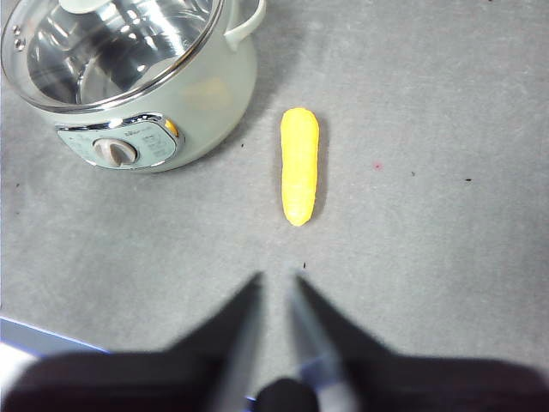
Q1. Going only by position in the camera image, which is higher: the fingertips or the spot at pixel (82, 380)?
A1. In the camera image, the fingertips appear higher than the spot at pixel (82, 380).

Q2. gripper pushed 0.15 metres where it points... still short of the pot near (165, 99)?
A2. yes

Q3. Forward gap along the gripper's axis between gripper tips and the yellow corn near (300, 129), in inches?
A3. 12.0 inches more.

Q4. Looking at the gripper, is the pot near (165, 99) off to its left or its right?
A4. From what I can see, left.

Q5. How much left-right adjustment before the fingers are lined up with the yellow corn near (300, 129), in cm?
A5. For the yellow corn near (300, 129): 2.0 centimetres right.

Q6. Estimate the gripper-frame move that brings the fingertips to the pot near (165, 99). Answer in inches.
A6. It's 4.1 inches left, 1.4 inches up and 10.1 inches forward.

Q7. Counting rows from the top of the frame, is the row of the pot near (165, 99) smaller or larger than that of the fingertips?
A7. The row number is smaller for the pot near (165, 99).

